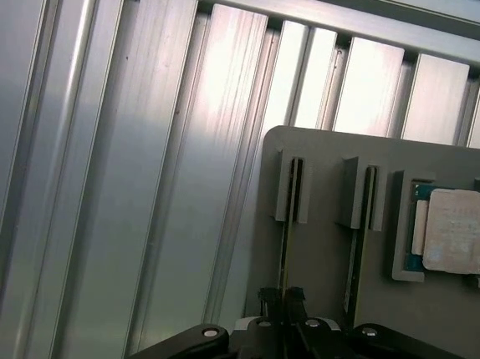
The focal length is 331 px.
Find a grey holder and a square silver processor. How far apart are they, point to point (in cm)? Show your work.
Grey holder: at (323, 267), depth ≈ 18.0 cm
Square silver processor: at (458, 231), depth ≈ 16.9 cm
Offset across the image ≈ 7.1 cm
Depth offset = 18.0 − 16.9 = 1.1 cm
Distance = √(offset across the image² + depth offset²) = √(7.1² + 1.1²) = 7.2 cm
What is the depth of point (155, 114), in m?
0.18
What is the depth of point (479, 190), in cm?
17.6
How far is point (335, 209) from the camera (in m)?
0.18
